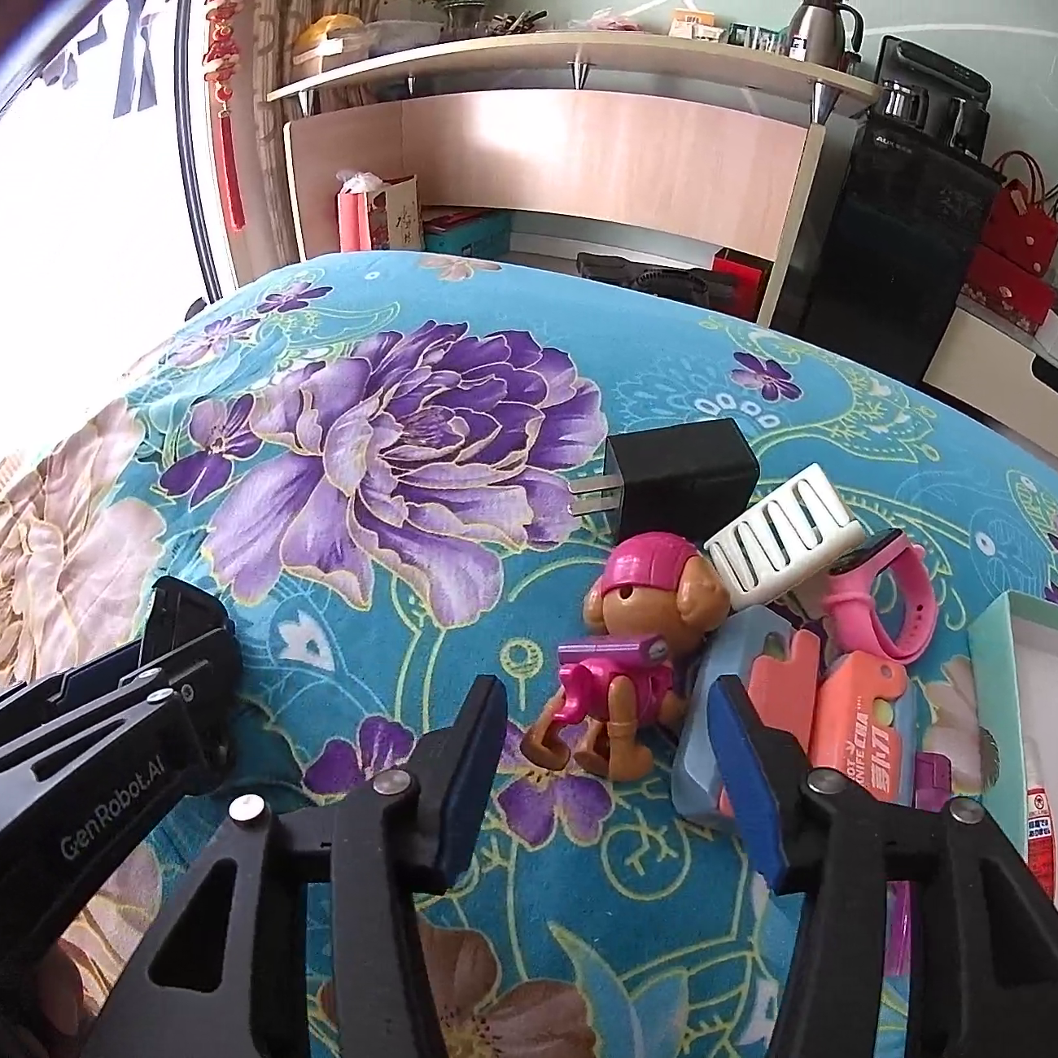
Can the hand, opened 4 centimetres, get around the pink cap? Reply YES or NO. YES
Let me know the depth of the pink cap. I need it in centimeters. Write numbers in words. Fifteen centimetres
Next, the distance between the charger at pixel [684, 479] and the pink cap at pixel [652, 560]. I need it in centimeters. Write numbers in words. Four centimetres
